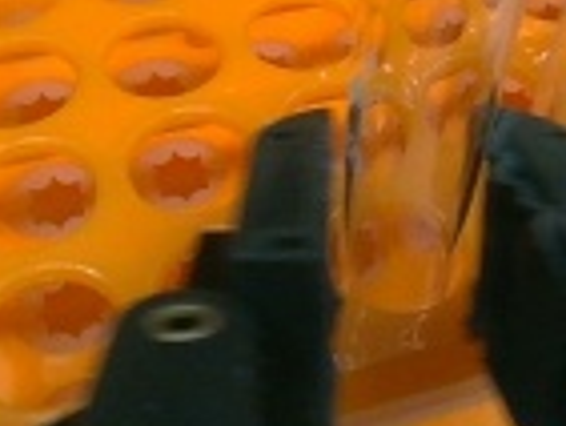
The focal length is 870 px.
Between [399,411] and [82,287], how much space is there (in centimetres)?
4.4

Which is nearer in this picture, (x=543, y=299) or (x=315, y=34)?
(x=543, y=299)

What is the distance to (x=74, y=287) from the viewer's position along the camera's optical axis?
11.5 cm

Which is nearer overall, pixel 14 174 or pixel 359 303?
pixel 359 303

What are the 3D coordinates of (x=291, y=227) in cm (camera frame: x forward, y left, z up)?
(8.1, -0.1, -0.1)

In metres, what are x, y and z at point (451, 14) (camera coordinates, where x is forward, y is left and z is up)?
(0.068, -0.014, 0.016)

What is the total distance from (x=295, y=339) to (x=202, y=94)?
0.202ft

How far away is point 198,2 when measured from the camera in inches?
5.68

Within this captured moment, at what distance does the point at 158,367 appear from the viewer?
0.221 feet

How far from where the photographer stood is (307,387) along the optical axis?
0.083 metres

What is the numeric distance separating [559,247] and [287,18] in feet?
0.269

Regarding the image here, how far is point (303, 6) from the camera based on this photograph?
146mm

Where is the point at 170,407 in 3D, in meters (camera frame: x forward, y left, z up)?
(0.064, 0.008, -0.014)

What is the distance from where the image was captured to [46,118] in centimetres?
13.6

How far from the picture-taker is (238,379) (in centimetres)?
6.6

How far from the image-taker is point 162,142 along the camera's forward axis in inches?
5.06

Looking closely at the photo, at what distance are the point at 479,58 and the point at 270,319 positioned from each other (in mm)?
29

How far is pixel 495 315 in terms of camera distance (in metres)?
0.088

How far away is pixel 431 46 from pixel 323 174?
2.2 cm
